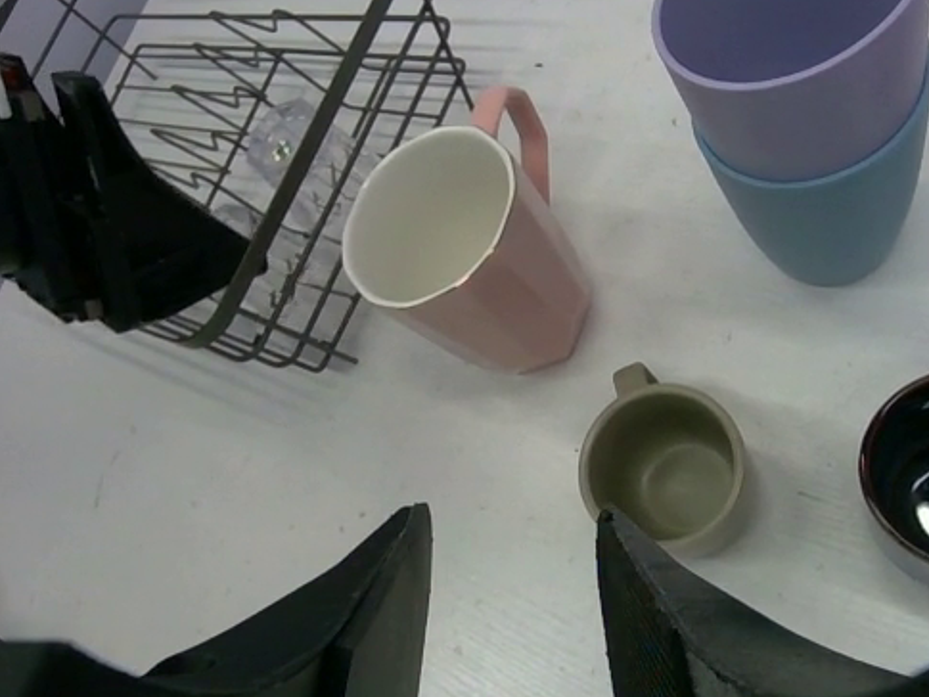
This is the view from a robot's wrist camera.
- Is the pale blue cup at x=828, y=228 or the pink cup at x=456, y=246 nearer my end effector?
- The pale blue cup sits closer.
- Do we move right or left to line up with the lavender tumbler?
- I'm going with right.
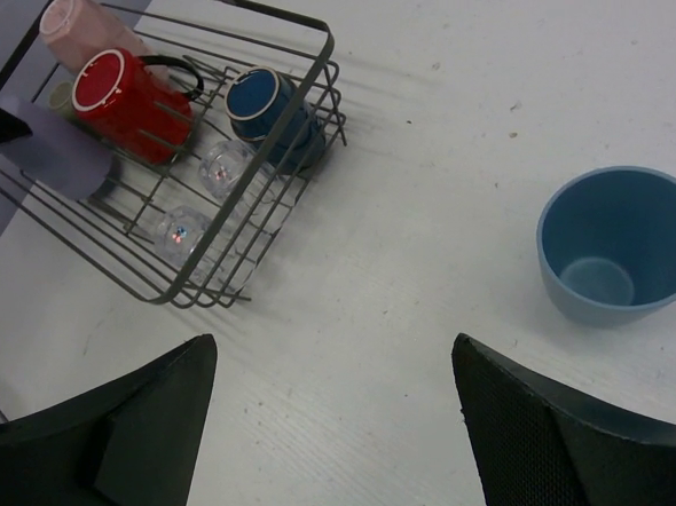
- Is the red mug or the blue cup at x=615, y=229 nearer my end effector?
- The blue cup sits closer.
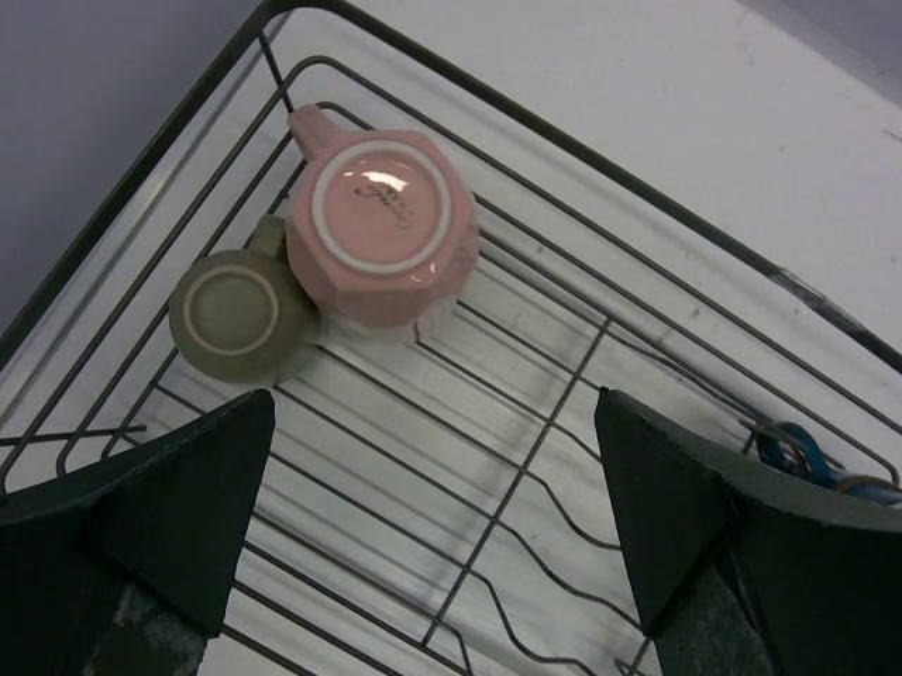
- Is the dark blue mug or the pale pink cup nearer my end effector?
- The pale pink cup sits closer.
